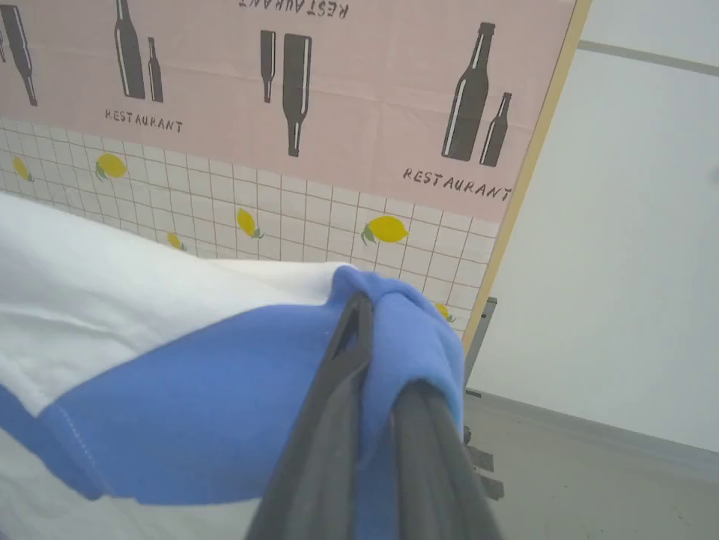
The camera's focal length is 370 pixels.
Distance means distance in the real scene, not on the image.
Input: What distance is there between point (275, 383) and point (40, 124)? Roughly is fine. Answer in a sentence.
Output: It comes to 99 cm.
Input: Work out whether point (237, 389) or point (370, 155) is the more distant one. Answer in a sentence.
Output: Point (370, 155) is further.
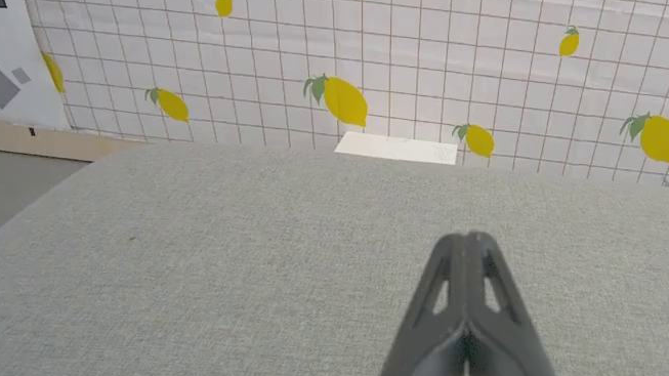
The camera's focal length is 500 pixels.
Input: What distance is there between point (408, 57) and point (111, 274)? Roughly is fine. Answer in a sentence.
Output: It comes to 68 cm.
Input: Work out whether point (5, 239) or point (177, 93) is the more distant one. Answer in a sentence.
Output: Point (177, 93) is further.
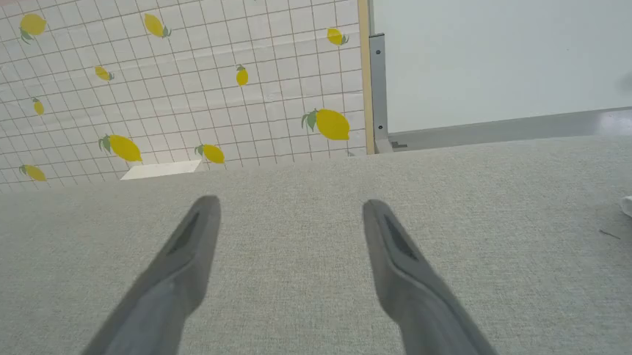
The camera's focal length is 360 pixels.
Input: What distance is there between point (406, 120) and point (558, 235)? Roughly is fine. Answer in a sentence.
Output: It comes to 87 cm.
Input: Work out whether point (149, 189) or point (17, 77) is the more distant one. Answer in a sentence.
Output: Point (17, 77) is further.
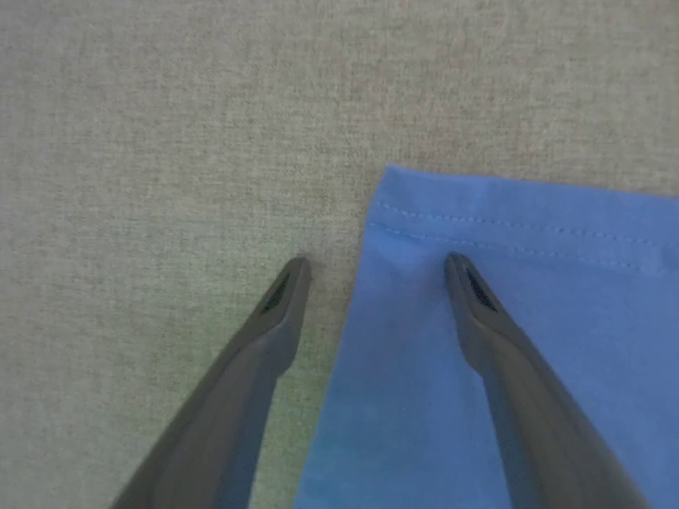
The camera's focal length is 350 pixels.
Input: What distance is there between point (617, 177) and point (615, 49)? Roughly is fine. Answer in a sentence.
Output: It comes to 4 cm.
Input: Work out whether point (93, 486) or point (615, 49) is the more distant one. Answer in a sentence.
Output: Point (93, 486) is further.
